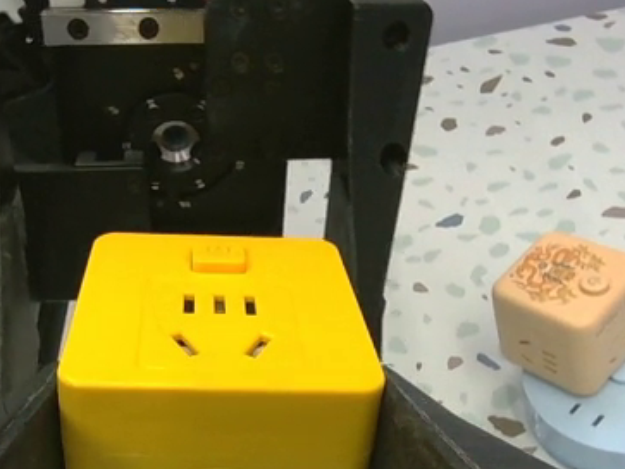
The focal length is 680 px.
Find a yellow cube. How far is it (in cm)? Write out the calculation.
Position in the image: (221, 376)
Edges: (62, 414), (376, 414)
Size in pixels = 376 - 62 = 314 px
Physical size ≈ 5.5 cm
Depth = focal length · physical size / size in pixels = 680 · 5.5 / 314 = 11.9 cm
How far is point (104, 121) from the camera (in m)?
0.210
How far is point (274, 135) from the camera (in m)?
0.205
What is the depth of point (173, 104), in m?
0.212
